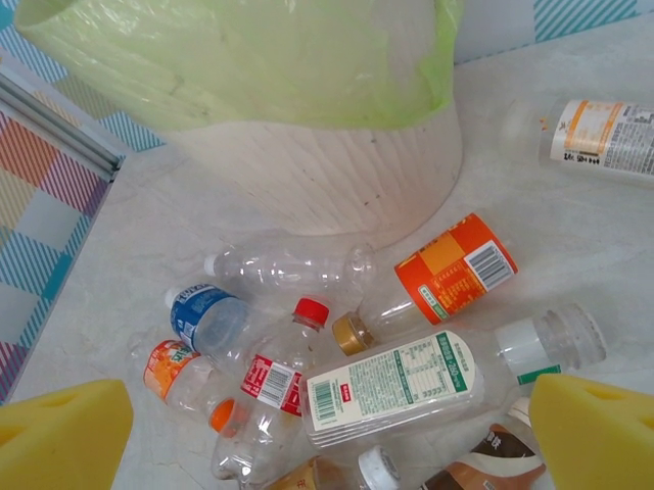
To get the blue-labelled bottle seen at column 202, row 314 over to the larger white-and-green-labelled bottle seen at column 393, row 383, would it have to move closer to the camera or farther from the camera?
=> closer
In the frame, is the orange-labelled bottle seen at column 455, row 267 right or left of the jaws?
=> right
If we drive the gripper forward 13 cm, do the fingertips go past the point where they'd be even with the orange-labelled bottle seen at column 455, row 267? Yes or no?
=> No
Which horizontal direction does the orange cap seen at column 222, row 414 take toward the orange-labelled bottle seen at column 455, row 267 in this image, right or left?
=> right
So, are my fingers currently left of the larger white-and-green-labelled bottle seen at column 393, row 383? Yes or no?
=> Yes
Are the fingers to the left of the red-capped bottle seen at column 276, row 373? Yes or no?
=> No
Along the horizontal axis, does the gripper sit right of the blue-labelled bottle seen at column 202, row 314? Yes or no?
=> Yes
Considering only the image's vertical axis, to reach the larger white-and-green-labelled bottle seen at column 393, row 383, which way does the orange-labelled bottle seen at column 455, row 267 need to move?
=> down
